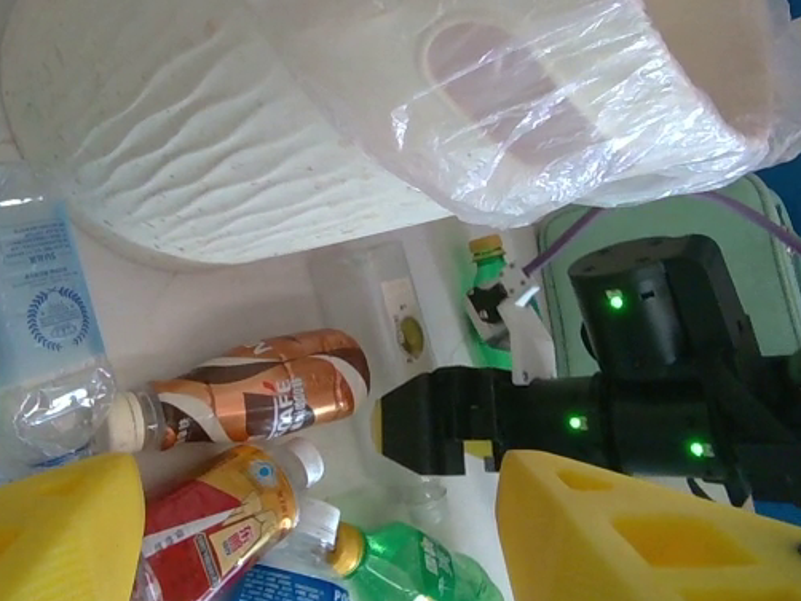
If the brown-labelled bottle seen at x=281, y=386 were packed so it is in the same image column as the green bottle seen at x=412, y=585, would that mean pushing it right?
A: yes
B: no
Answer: A
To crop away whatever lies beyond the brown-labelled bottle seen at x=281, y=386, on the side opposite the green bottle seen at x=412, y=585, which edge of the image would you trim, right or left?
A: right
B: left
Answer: B
